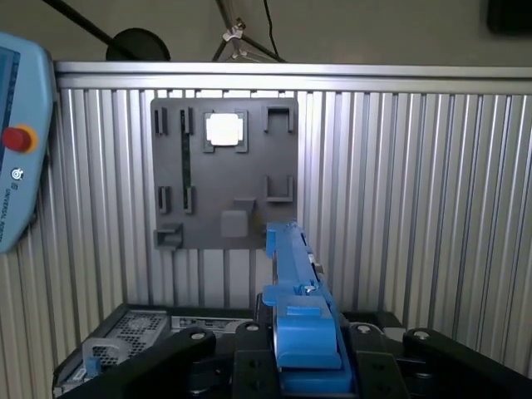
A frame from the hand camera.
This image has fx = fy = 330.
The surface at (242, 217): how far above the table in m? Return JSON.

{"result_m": 0.139}

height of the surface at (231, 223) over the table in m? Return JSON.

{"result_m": 0.140}

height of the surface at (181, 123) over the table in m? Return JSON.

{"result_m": 0.020}

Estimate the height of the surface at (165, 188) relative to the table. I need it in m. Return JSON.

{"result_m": 0.017}

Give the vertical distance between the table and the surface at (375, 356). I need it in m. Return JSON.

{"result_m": 0.389}

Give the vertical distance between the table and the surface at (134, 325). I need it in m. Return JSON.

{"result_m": 0.042}

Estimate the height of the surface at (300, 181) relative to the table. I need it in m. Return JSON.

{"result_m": 0.000}

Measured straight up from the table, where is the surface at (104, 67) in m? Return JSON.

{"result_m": 0.000}

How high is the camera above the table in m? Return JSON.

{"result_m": 0.477}

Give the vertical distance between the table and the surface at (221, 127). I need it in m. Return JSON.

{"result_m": 0.016}

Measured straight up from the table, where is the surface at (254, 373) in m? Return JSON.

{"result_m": 0.397}

